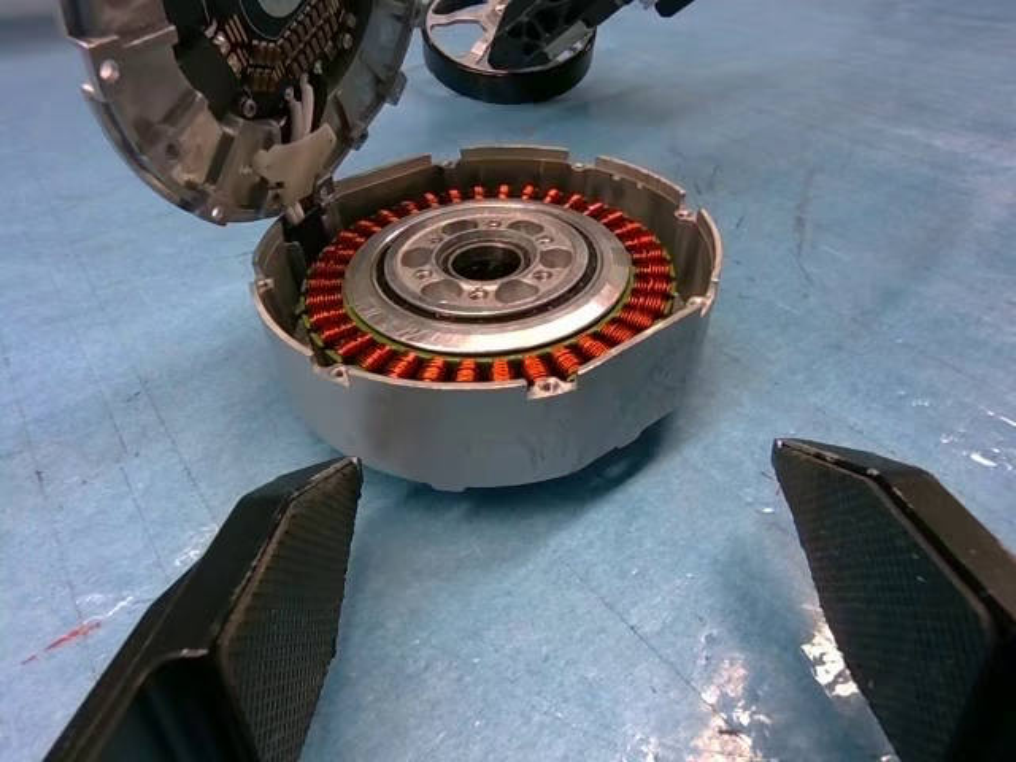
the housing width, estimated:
7.8 cm.
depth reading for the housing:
11.3 cm.
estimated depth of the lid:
10.8 cm.
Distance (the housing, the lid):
6.4 cm.
